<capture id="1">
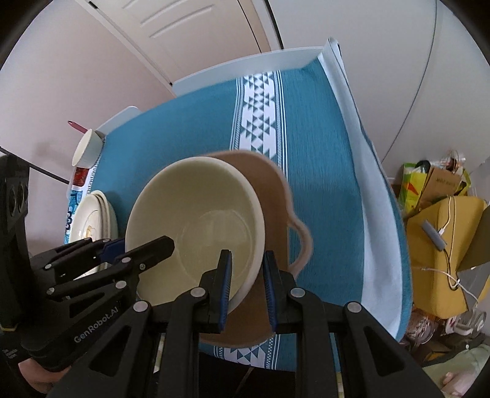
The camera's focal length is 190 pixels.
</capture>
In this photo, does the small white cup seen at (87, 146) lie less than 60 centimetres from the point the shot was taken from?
Yes
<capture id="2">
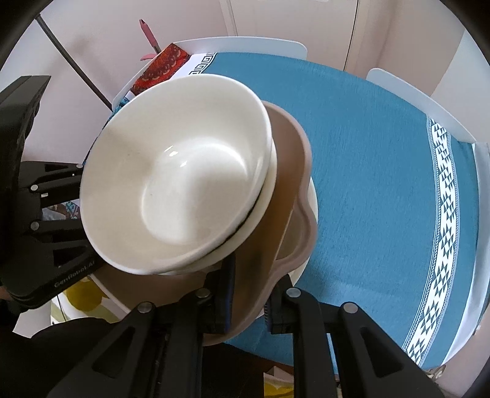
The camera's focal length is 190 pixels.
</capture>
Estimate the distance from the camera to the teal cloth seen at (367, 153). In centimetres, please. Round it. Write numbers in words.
Twenty-one centimetres
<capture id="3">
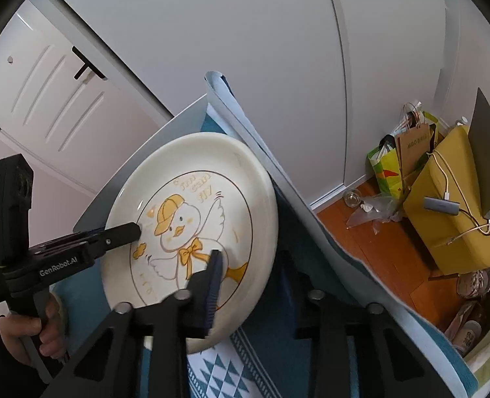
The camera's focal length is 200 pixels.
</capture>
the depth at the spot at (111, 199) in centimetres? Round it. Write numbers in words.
Twenty-one centimetres
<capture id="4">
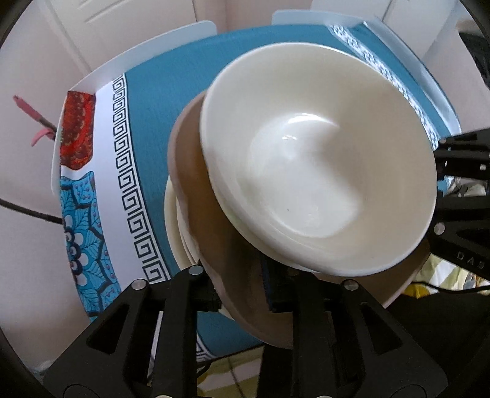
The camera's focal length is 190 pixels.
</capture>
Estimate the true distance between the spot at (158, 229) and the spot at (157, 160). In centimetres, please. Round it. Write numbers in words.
Seven centimetres
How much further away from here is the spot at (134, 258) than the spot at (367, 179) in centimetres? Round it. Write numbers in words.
Four centimetres
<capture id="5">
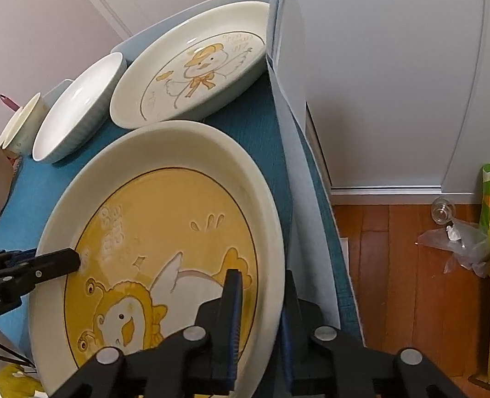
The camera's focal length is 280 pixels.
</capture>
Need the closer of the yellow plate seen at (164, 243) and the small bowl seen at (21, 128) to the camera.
The yellow plate
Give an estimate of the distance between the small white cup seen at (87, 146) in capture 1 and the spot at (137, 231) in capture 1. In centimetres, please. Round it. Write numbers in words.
Forty centimetres
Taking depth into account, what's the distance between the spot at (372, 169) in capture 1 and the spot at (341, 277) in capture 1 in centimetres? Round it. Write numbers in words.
Ten centimetres
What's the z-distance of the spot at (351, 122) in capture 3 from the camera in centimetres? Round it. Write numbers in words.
Fifty-two centimetres
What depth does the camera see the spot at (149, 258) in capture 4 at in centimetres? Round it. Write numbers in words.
Fifteen centimetres
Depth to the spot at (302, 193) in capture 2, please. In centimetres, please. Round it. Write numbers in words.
Nine centimetres
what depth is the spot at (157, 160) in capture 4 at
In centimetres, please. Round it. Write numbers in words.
Eighteen centimetres
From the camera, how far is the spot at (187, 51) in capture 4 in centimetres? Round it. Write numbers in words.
Twenty-three centimetres
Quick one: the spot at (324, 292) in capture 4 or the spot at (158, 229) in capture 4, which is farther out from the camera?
The spot at (158, 229) in capture 4
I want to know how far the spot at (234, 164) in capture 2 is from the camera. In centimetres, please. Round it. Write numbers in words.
Eleven centimetres
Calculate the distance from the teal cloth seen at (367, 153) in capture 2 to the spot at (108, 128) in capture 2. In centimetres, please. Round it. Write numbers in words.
Twenty-eight centimetres
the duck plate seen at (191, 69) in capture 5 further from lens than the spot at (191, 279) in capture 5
Yes
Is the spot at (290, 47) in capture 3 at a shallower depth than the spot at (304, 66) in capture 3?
Yes
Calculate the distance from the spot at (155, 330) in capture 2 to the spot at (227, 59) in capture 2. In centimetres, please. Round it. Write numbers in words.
Forty-one centimetres
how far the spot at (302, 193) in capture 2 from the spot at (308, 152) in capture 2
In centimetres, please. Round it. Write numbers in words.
Two centimetres
